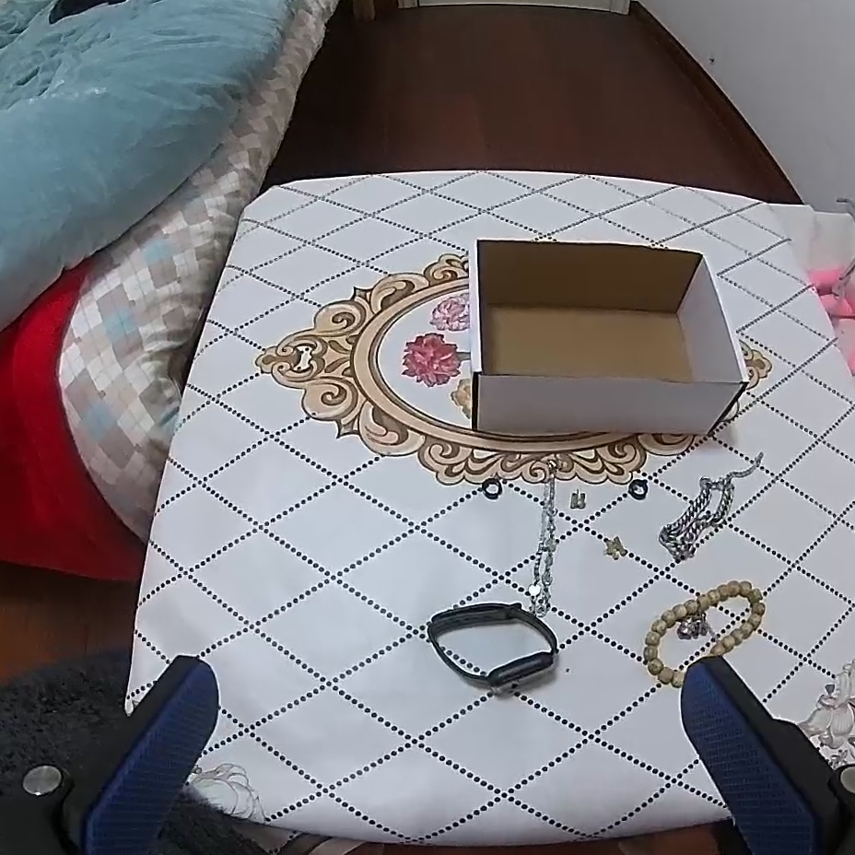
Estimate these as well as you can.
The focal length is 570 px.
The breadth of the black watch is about 75 mm.
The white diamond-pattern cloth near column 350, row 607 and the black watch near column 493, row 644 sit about 92 mm from each other.
